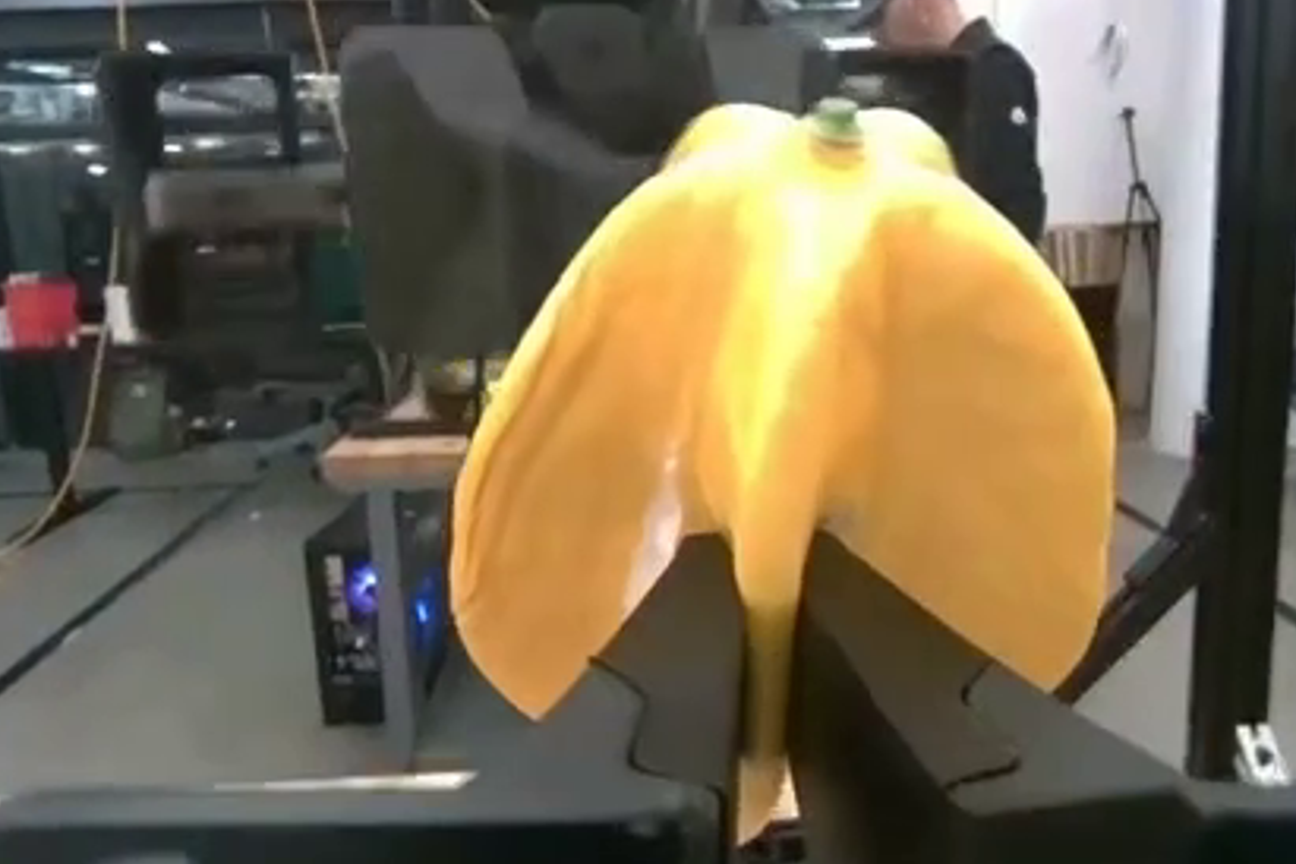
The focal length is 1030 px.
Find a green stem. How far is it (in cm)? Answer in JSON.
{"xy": [834, 124], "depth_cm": 10.5}
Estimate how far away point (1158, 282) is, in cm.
439.1
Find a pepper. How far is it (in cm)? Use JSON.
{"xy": [761, 364], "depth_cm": 9.8}
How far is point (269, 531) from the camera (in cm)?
406.1
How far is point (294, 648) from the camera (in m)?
3.020
